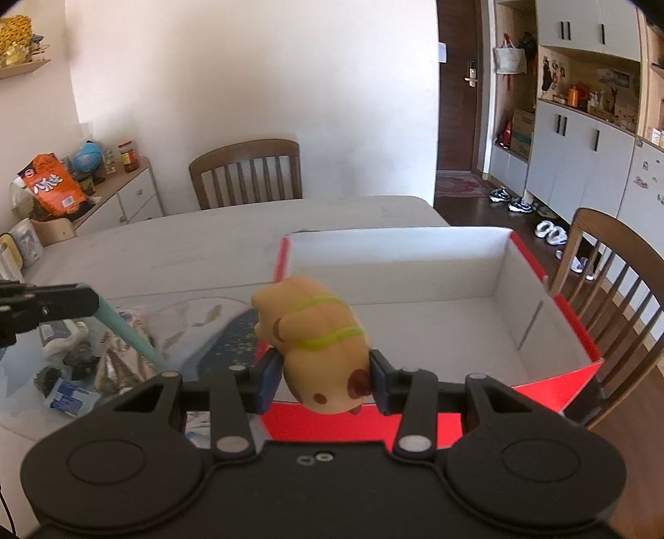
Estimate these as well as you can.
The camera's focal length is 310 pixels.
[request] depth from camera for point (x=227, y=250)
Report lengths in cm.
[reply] Around 54.8 cm.
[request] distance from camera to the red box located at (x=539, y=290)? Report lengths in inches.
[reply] Around 10.5 in.
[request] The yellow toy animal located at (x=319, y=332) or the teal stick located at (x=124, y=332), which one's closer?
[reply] The yellow toy animal.
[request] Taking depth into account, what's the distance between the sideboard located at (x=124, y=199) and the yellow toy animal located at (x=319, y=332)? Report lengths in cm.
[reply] Around 121.9 cm.
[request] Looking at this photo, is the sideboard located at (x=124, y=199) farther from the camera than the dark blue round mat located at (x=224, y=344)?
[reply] Yes.
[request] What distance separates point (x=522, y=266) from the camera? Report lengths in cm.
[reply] Around 30.3 cm.
